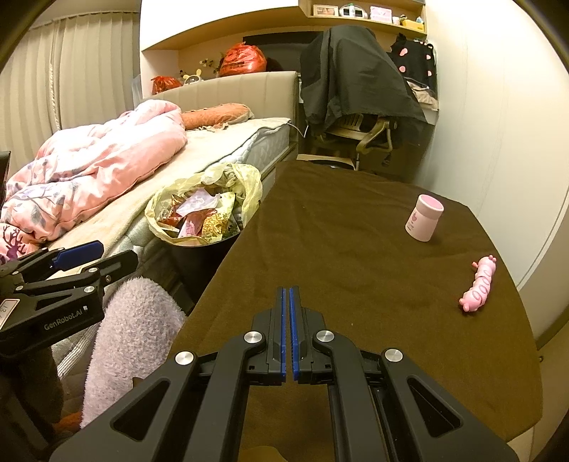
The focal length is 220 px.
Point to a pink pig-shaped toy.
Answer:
[478,284]

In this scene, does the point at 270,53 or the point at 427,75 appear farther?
the point at 270,53

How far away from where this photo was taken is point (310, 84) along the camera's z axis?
3.227 ft

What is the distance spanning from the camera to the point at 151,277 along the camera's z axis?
394 millimetres

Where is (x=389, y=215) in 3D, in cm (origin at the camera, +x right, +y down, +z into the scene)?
(19.6, -4.5, 38.1)

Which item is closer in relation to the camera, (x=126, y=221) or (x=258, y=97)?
(x=126, y=221)

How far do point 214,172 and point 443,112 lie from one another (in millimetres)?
1363

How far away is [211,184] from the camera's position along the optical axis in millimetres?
455

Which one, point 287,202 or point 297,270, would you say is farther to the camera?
point 287,202

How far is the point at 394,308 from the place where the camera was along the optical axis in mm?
224

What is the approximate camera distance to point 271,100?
1.211 metres

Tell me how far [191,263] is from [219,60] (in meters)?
2.202

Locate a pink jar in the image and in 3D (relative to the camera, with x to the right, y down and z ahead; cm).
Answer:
(423, 218), at (22.7, -3.4, 30.8)

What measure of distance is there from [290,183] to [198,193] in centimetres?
19.0

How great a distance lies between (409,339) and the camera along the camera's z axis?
0.627 ft

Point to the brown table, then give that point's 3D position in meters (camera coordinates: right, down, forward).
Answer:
(356,256), at (0.097, 0.024, 0.290)

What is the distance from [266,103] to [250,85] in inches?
7.10

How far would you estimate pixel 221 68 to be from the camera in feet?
4.088

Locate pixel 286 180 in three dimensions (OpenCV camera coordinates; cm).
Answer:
(0.3, -12.4, 45.8)

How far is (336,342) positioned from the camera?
75 mm
